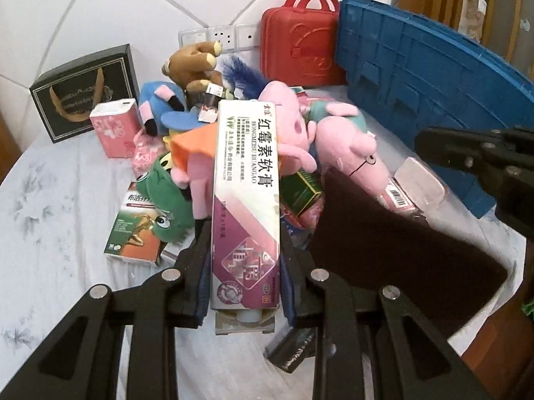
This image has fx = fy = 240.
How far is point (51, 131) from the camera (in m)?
0.486
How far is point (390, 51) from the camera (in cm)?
39.0
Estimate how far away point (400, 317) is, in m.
0.051
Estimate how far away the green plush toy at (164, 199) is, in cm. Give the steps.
Real span ≈ 10.6 cm
Edges: (152, 165), (180, 241)
Span in the image = √((180 − 152)² + (241 − 165)²) = 81 px
Distance = focal length × real span ÷ span in the image = 240 × 10.6 ÷ 81 = 31.4 cm
